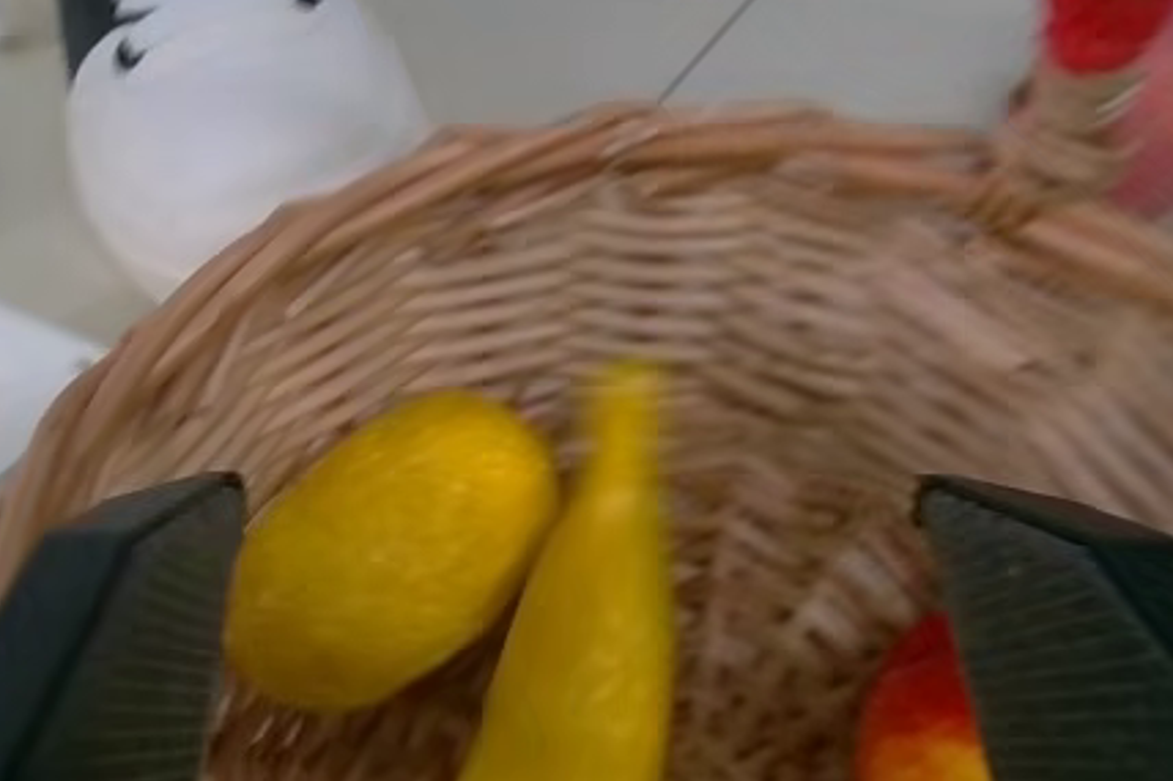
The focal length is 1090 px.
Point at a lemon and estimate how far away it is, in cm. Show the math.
Position in the image: (393, 552)
Opposite edges: (258, 687), (524, 422)
Size in the image = √((524 − 258)² + (687 − 422)²) = 375 px
Physical size ≈ 7.1 cm
Distance from the camera = focal length × physical size ÷ size in the image = 1090 × 7.1 ÷ 375 = 20.6 cm
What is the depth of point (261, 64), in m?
0.287
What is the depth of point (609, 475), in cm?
20.7
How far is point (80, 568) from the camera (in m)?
0.076
